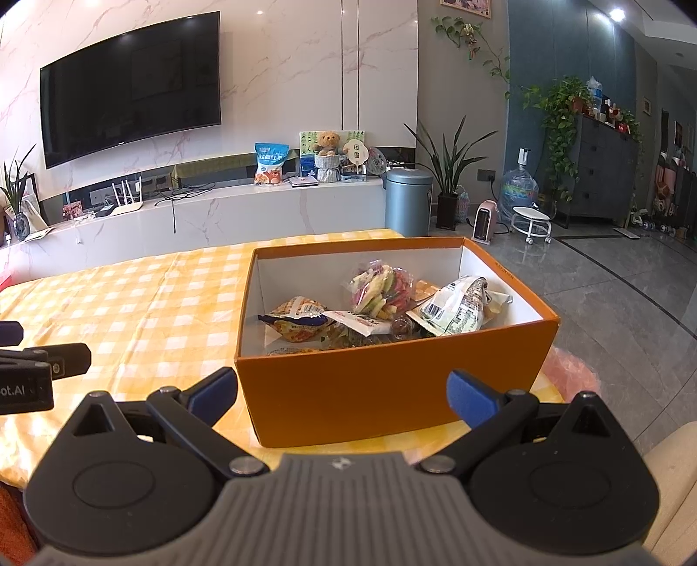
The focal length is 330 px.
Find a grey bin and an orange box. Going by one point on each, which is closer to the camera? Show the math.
Grey bin: pixel (407, 199), depth ≈ 160.4 cm
Orange box: pixel (337, 395), depth ≈ 27.1 cm
Compare the depths: 27.1 < 160.4
Closer: orange box
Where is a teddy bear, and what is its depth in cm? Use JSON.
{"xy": [327, 140], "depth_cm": 168.9}
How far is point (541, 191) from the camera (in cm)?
214.4
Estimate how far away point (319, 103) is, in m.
1.66
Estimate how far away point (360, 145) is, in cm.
178.3
